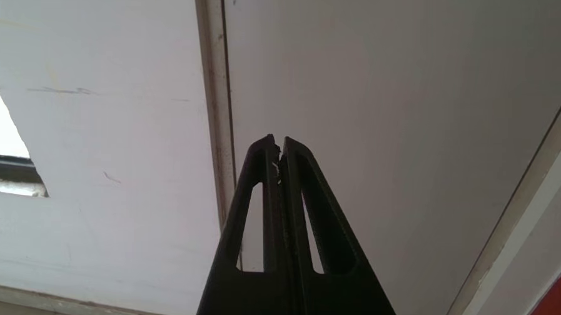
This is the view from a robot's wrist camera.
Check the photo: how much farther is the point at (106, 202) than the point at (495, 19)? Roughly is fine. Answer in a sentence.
It's 29 cm deeper.
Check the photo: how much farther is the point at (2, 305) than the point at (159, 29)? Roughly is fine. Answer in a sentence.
It's 61 cm deeper.
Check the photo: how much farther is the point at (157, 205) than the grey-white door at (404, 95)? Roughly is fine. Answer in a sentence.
It's 19 cm deeper.
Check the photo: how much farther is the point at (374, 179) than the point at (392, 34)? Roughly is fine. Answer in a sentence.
It's 17 cm deeper.
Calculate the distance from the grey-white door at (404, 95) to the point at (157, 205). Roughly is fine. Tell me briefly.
Approximately 52 cm.
